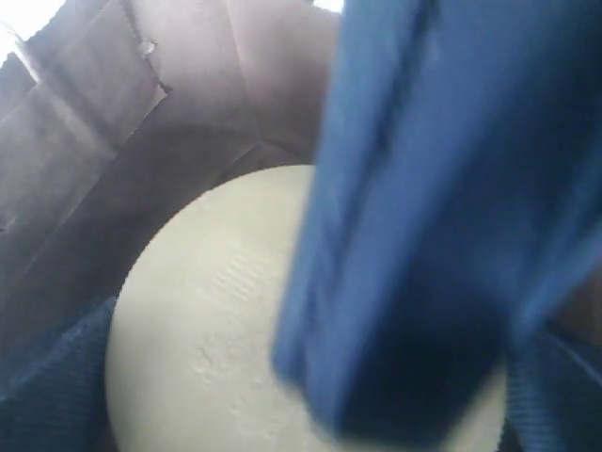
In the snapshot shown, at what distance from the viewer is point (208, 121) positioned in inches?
8.22

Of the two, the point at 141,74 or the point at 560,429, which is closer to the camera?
the point at 560,429

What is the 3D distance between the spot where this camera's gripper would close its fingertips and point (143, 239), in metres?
0.104

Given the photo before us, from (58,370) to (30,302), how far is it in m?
0.075

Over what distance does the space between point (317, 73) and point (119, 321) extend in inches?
4.70

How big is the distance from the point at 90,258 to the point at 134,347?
8.9cm

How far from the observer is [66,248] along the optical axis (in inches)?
6.24

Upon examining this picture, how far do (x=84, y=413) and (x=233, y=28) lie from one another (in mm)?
141

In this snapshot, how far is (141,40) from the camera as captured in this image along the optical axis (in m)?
0.156

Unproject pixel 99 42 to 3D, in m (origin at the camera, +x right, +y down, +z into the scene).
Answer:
(-0.060, -0.048, 0.140)

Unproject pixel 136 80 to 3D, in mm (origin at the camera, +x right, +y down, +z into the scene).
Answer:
(-57, -43, 163)

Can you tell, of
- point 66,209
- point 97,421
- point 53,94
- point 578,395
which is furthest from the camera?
point 66,209

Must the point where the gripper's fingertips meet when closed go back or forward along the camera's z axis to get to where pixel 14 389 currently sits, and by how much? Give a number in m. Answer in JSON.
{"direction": "back", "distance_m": 0.043}

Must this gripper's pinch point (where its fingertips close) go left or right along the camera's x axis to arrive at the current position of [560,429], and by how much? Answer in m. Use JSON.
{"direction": "right", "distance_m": 0.048}

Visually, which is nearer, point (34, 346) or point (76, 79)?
point (34, 346)

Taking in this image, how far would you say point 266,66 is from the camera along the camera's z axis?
7.52 inches

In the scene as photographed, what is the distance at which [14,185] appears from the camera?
131 millimetres

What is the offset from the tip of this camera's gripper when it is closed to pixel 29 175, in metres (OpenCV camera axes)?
(-0.079, -0.040, 0.015)

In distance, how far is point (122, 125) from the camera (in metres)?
0.165

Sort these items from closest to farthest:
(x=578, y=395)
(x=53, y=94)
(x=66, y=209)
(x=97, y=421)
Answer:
1. (x=578, y=395)
2. (x=97, y=421)
3. (x=53, y=94)
4. (x=66, y=209)

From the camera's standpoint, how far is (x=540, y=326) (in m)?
0.097

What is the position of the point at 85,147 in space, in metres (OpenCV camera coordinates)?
(-0.069, -0.019, 0.152)

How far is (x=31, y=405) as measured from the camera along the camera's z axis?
0.080 metres

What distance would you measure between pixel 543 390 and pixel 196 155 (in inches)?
6.48

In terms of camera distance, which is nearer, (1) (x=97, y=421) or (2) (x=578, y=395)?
(2) (x=578, y=395)

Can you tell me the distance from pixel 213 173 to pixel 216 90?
45 mm

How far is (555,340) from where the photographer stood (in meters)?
0.091
